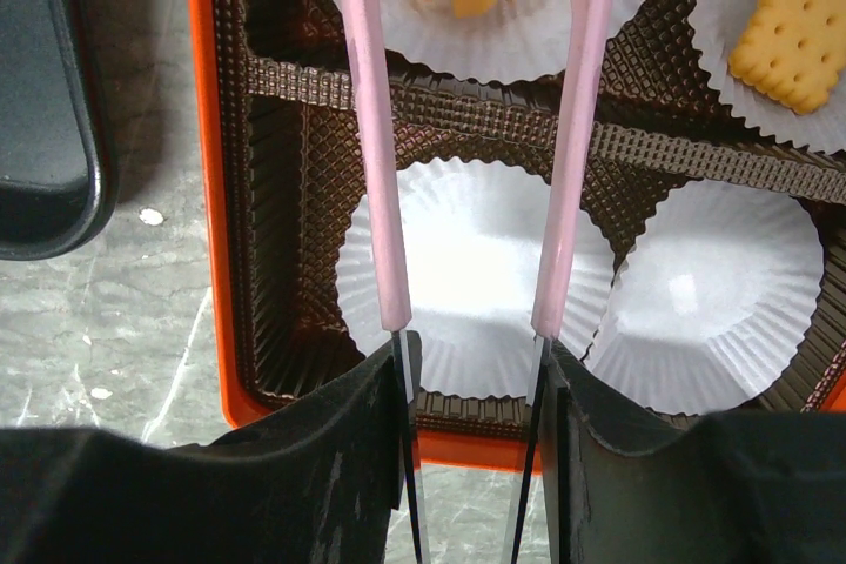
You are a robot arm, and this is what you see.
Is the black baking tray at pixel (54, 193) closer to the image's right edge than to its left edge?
no

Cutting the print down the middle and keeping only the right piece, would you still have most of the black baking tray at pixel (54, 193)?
no

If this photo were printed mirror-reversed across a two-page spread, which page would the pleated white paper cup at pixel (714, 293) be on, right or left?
left

